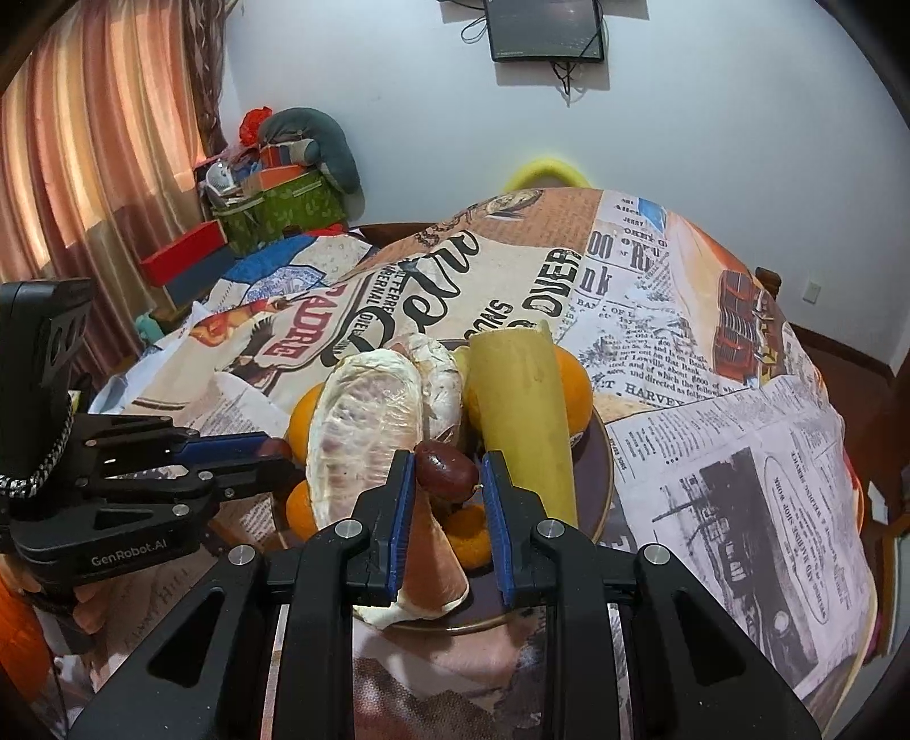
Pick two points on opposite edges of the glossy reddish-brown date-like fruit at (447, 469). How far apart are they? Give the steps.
Actual span ≈ 2.2 cm
Edge pixels: (447, 443), (447, 504)
Span in pixels = 504 - 443 = 61 px
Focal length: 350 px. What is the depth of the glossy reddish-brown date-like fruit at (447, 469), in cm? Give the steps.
Depth = focal length * actual span / span in pixels = 350 * 2.2 / 61 = 12.6 cm
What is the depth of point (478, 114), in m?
1.08
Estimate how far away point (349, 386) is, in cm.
13.9
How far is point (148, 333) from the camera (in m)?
1.21
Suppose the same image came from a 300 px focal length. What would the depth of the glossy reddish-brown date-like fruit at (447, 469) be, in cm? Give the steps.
Depth = focal length * actual span / span in pixels = 300 * 2.2 / 61 = 10.8 cm
